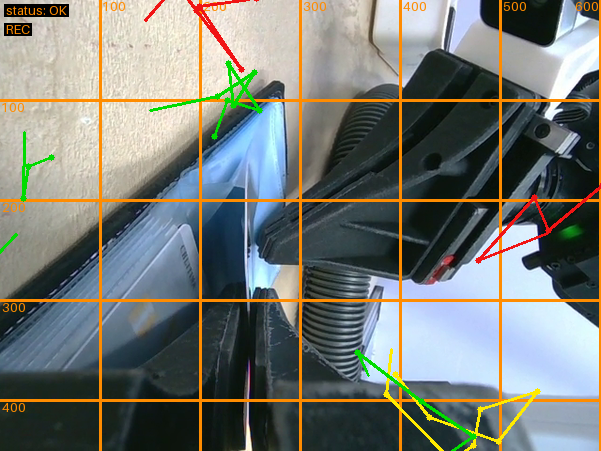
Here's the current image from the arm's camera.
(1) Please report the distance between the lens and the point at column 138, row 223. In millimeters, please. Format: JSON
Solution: {"value_mm": 111}
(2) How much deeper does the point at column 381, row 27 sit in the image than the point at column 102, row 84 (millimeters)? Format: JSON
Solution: {"value_mm": 260}
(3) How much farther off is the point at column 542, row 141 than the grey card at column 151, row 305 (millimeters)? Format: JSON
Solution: {"value_mm": 65}
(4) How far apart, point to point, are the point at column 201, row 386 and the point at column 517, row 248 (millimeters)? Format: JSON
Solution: {"value_mm": 770}
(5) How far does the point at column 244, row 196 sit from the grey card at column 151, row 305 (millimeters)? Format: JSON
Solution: {"value_mm": 54}
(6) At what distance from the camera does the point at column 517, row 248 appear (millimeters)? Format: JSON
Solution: {"value_mm": 726}
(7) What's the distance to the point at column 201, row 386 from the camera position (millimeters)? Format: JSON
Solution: {"value_mm": 62}
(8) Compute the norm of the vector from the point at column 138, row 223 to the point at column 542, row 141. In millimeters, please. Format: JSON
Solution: {"value_mm": 164}
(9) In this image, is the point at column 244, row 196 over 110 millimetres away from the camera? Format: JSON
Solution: {"value": true}
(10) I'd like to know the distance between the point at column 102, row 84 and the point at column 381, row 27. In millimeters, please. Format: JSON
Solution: {"value_mm": 317}
